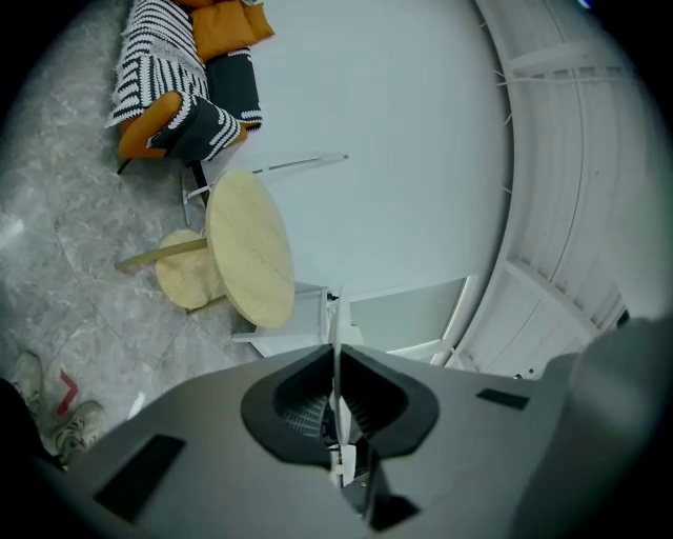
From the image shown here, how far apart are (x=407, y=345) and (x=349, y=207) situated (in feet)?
7.644

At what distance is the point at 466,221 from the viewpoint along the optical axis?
1129 millimetres

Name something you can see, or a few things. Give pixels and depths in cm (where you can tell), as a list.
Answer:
- plate [337, 315]
- table [249, 248]: 42.4 cm

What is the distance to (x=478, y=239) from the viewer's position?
1.221 m

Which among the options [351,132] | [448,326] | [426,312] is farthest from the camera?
[448,326]

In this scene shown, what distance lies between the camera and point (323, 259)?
126.8 centimetres

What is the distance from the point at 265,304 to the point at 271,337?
2.464 feet

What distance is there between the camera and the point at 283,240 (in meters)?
0.754

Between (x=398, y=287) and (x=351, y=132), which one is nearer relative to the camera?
(x=351, y=132)

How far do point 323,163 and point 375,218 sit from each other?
52.5cm

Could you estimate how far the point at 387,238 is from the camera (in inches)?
47.13

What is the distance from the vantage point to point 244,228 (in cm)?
41.1

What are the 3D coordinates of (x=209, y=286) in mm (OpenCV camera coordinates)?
(-638, 89, 681)

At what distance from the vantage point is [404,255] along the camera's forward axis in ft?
4.205

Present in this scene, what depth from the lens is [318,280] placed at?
1.370 metres

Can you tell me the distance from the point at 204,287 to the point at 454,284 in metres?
2.351

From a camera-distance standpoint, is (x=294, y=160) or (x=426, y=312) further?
(x=426, y=312)

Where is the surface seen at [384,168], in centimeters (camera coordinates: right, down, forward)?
(32.7, -67.3, 93.4)
